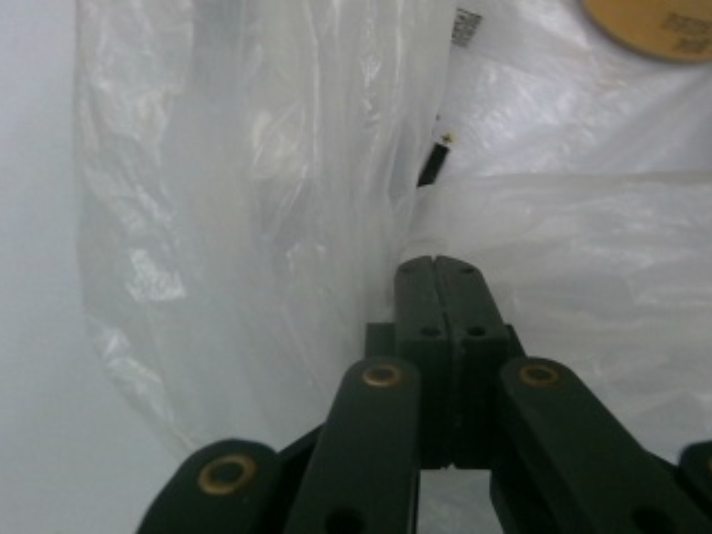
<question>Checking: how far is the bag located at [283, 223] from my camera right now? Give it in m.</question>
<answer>0.120 m</answer>
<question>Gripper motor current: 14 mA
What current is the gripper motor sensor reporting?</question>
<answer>The gripper motor current is 14 mA.</answer>
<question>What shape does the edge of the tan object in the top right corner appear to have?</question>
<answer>Its visible edge is curved, like part of a circle.</answer>
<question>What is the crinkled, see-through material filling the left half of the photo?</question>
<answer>It is clear plastic, like a bag or sheet.</answer>
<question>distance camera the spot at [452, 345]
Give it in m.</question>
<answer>0.078 m</answer>
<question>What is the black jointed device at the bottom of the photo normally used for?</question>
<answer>Gripping and picking things up</answer>
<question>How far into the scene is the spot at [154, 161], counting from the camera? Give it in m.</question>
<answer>0.122 m</answer>
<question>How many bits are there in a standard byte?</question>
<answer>A standard byte has eight bits.</answer>
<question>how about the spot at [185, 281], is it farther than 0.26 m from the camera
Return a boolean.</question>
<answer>false</answer>
